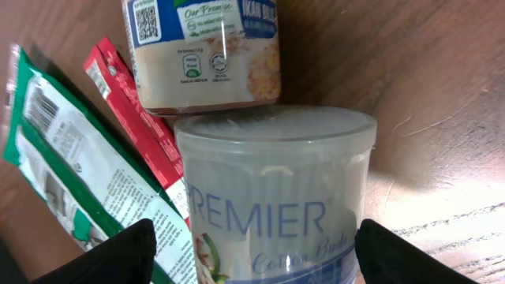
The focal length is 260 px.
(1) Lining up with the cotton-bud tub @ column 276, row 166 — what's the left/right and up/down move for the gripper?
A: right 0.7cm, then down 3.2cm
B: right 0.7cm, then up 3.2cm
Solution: B
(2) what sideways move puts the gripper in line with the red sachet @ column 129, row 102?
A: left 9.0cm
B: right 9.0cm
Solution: A
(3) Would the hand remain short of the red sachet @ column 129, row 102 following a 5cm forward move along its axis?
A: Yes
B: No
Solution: A
